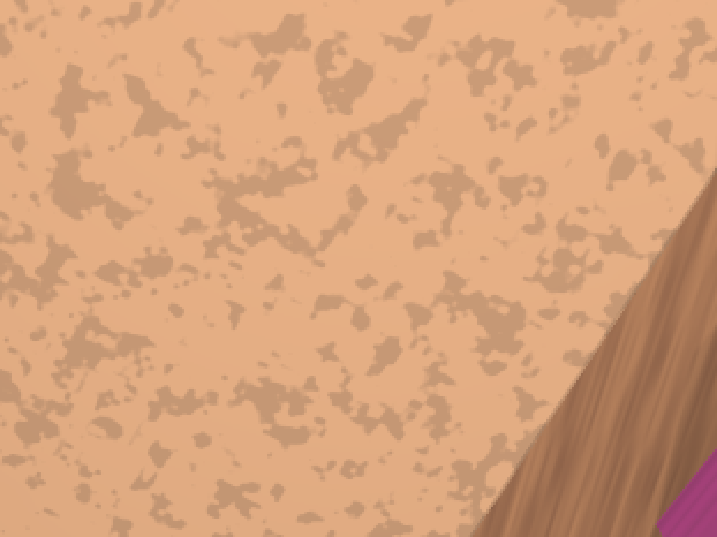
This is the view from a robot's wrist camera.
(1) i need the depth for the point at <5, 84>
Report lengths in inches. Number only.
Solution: 4.1
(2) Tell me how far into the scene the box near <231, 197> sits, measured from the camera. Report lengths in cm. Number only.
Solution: 11.1
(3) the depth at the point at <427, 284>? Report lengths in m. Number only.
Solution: 0.116
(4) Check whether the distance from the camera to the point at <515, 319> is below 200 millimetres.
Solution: Yes
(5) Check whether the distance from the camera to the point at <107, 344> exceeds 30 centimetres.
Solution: No
